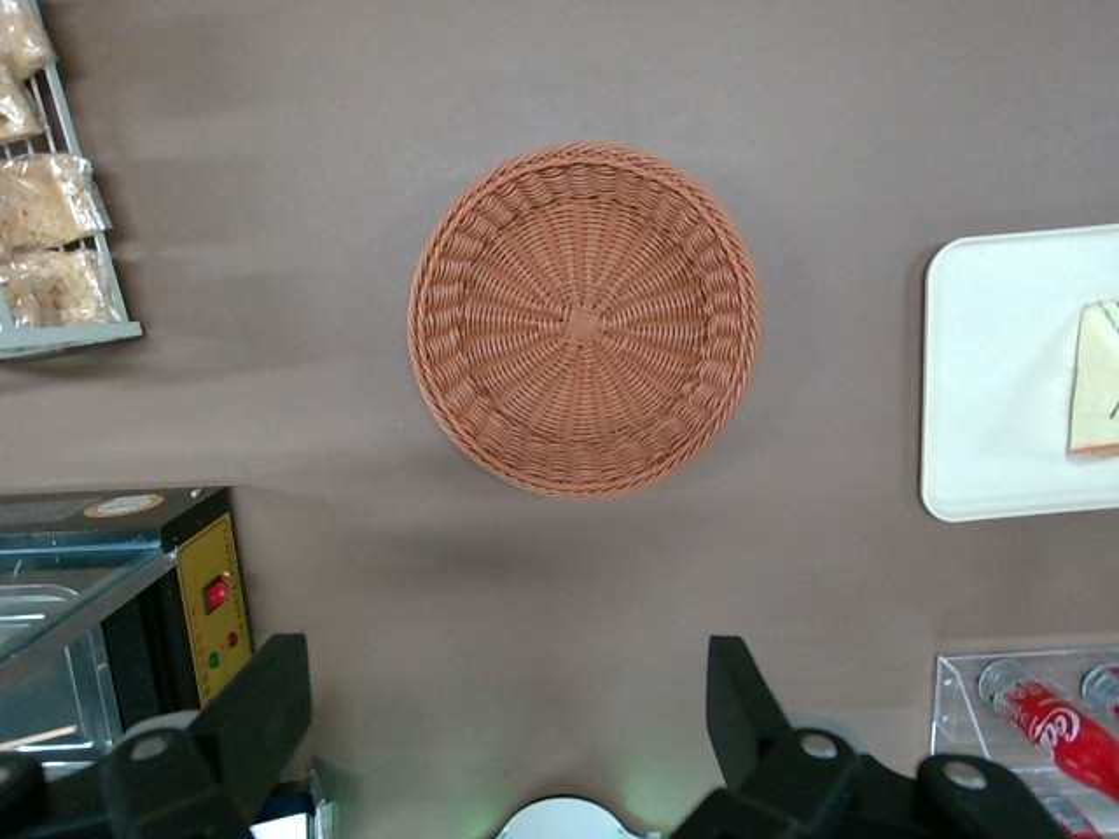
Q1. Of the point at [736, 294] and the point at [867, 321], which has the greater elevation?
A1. point at [736, 294]

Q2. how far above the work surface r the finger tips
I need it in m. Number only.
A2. 0.477

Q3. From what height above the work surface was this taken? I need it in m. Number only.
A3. 0.626

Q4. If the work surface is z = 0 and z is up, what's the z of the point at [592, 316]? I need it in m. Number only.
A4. 0.016

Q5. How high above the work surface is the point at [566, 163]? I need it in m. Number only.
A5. 0.057

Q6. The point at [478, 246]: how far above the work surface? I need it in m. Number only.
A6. 0.022

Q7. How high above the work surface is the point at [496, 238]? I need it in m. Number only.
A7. 0.016

